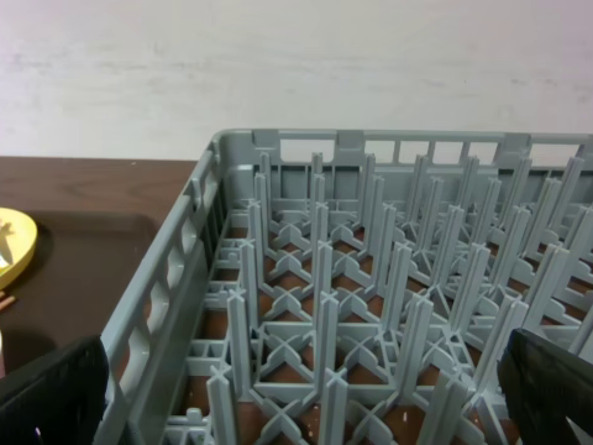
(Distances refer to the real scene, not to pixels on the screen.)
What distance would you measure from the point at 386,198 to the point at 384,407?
26.7 cm

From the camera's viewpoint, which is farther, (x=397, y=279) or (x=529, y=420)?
(x=397, y=279)

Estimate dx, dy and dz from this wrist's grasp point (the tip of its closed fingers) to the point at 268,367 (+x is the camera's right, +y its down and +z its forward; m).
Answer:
(-0.018, 0.063, 0.175)

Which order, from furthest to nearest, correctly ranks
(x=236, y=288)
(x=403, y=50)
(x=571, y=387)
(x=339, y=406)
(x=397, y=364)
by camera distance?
(x=403, y=50), (x=236, y=288), (x=397, y=364), (x=339, y=406), (x=571, y=387)

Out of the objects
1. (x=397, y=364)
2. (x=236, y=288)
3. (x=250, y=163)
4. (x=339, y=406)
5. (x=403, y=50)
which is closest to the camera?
(x=339, y=406)

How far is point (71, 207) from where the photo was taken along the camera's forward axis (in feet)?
1.605

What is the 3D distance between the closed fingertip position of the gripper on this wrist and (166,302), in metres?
0.177

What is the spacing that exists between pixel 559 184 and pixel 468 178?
91mm

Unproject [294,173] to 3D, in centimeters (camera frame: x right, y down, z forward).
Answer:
(-0.2, -5.6, 46.4)

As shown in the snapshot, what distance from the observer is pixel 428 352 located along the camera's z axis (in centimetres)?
27.3

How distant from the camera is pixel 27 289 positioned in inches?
14.11

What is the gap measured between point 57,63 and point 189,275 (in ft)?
1.454

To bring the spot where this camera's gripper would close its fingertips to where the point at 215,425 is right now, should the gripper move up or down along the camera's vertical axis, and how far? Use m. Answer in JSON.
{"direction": "down", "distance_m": 0.064}

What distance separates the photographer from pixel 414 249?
1.304 feet

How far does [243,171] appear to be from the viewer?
1.464 ft

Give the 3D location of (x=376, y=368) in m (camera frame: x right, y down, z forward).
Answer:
(0.054, 0.099, 0.271)

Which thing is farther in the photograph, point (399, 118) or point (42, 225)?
point (399, 118)

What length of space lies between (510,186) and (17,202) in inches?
23.59

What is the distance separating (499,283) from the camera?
339mm

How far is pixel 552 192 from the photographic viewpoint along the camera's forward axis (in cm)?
38.4

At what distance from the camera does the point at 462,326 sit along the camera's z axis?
29.4 centimetres

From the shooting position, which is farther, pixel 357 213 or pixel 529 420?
pixel 357 213

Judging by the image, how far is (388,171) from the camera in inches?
17.81

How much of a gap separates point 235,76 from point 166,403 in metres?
0.441

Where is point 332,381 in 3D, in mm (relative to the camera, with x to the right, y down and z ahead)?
(16, 68, 172)

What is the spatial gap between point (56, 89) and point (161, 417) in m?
0.526

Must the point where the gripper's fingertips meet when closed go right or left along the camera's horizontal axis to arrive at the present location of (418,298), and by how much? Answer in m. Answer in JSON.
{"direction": "right", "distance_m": 0.067}
